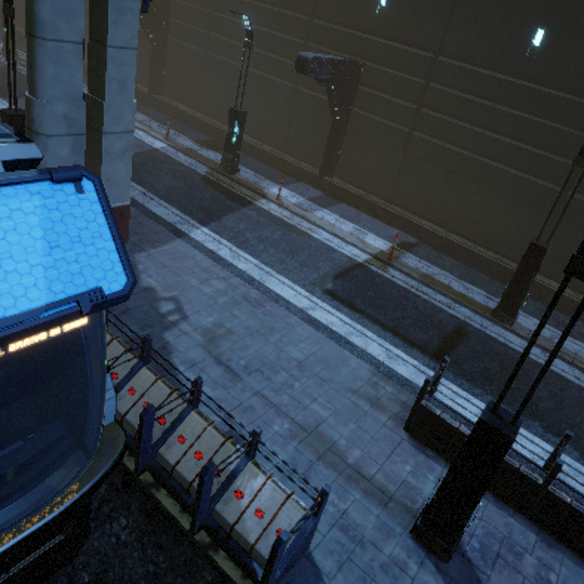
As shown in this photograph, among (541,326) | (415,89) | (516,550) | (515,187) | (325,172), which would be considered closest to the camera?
(541,326)

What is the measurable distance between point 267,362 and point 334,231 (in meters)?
7.13

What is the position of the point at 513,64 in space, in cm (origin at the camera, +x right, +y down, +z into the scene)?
(754, -774, 1492)

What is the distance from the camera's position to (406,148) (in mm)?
18161

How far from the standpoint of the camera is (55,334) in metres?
4.56

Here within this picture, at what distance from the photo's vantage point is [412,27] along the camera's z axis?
54.5 feet

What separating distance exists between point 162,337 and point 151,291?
5.27 feet

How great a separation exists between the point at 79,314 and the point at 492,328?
11188 millimetres

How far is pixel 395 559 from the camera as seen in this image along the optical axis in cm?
697

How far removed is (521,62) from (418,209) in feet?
21.1

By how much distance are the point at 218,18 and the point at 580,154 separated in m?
18.3

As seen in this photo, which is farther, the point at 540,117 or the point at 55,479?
the point at 540,117

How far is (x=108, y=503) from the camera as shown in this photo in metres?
7.40

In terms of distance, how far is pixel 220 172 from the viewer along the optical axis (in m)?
18.2

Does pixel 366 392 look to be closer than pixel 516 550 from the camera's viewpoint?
No

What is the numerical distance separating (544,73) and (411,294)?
880cm

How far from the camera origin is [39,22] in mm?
8304

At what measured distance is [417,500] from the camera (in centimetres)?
783

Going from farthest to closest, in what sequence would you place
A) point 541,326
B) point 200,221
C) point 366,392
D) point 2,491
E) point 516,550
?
point 200,221, point 366,392, point 516,550, point 541,326, point 2,491

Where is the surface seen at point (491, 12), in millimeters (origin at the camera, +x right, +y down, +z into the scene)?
(6789, -9504, 14816)

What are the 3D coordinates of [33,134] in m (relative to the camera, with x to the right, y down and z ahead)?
(-5.01, -3.12, 9.38)

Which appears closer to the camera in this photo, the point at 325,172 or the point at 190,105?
the point at 325,172

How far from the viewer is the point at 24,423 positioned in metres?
6.06
